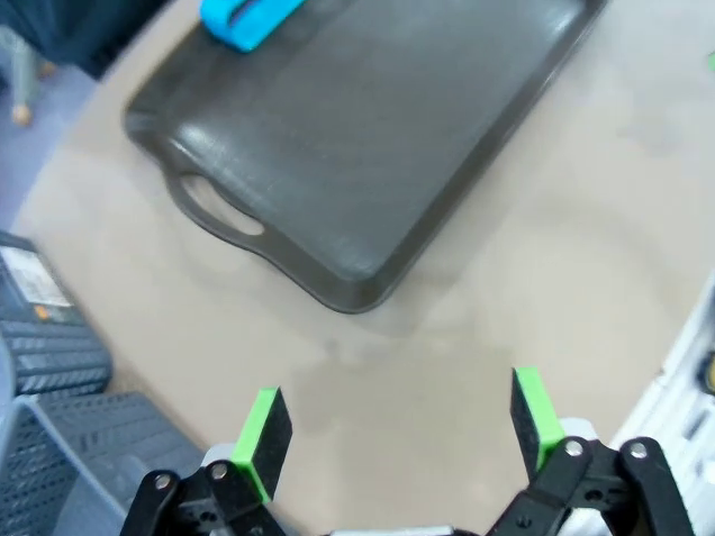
Query: So is the surface at <389, 516> further from the camera than 7 inches, would you say?
Result: Yep
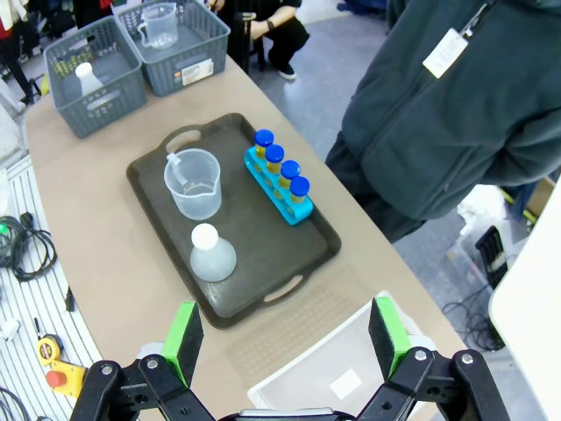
Query: So is the surface at <37, 384> further from the camera than 10 inches, would you say?
Result: Yep
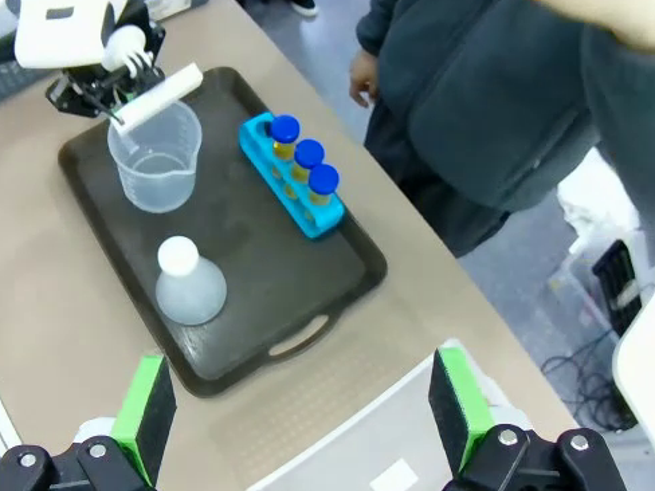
Query: So is the surface at <227, 93> further from the camera than 17 inches, would you say?
Result: Yep
